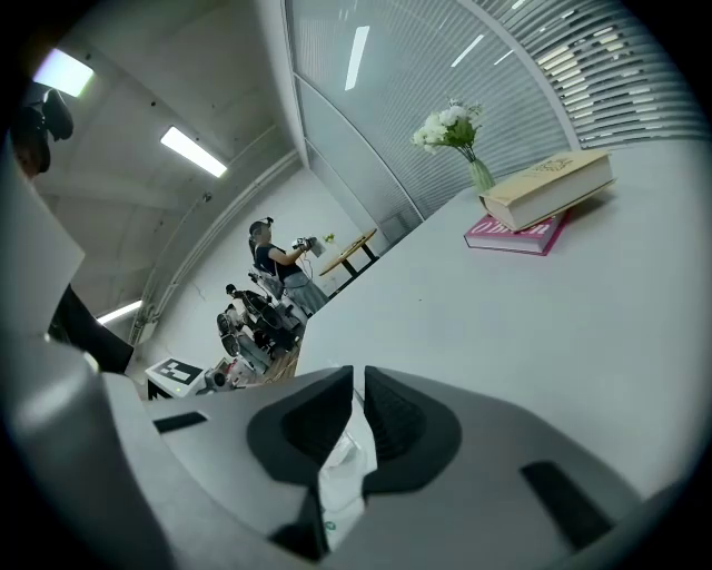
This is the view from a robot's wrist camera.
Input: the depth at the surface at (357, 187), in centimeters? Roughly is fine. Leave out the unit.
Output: 191
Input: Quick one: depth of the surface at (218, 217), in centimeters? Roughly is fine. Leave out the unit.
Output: 278
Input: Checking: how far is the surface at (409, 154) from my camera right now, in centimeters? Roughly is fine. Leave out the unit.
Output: 87
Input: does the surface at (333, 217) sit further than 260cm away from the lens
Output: Yep.
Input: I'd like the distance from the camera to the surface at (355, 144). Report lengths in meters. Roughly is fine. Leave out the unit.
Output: 1.21
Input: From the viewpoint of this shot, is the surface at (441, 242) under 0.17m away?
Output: Nope.
